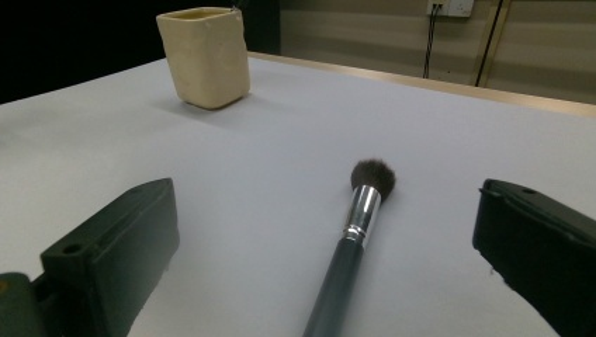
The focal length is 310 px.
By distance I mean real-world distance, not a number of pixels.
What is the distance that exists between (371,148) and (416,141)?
0.05 metres

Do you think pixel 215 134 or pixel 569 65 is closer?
pixel 215 134

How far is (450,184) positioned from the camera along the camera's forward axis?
0.810ft

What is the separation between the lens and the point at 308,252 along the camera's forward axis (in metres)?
0.20

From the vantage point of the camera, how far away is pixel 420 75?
142.9cm

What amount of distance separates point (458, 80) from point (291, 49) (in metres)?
0.91

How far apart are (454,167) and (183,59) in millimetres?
314

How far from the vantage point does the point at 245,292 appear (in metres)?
0.18

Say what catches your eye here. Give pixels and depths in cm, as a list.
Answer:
- makeup brush (354,238): 18.7 cm

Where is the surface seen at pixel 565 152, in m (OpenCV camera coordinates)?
(0.242, -0.014, 0.273)

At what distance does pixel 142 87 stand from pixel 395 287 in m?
0.47

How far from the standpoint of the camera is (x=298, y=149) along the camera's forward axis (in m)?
0.30

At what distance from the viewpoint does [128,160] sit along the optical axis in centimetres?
30.2

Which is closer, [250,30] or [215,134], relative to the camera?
[215,134]

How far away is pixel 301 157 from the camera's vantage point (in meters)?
0.29

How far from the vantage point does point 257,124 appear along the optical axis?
1.157ft

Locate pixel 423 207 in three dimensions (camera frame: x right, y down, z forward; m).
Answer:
(0.094, 0.029, 0.228)
